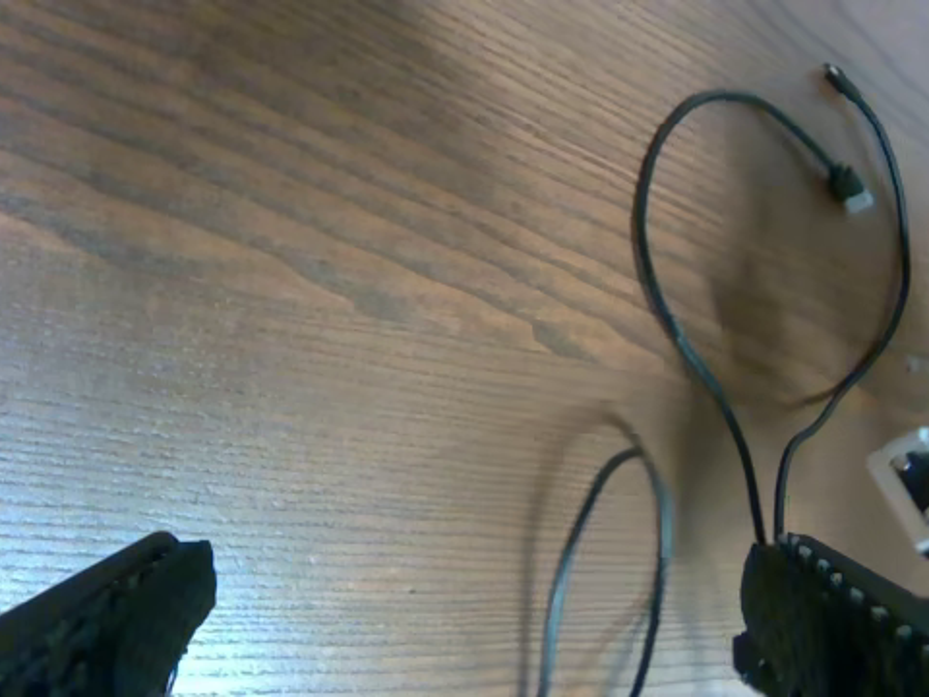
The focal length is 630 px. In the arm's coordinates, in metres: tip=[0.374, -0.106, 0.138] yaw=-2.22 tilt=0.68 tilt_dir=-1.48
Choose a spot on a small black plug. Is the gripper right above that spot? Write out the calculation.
Small black plug: pixel (850, 188)
Where the gripper would land: (265, 435)
Error right in the image ≈ 0.336 m
Error up in the image ≈ 0.128 m
Image right, in the arm's axes = (cos(yaw), sin(yaw)) = (cos(-2.22), sin(-2.22)) = (-0.605, -0.797)
Image up, in the arm's axes = (-sin(yaw), cos(yaw)) = (0.797, -0.605)
Move = error right × image right + error up × image up = 0.336 × (-0.605, -0.797) + 0.128 × (0.797, -0.605) = (-0.101, -0.345) m
New position = tip + move = (0.374, -0.106) + (-0.101, -0.345) = (0.273, -0.451) m
Distance to move = √((-0.101)² + (-0.345)²) = 0.359 m
Lined up (within 0.02 m)? 0.359 ≥ 0.02, so no
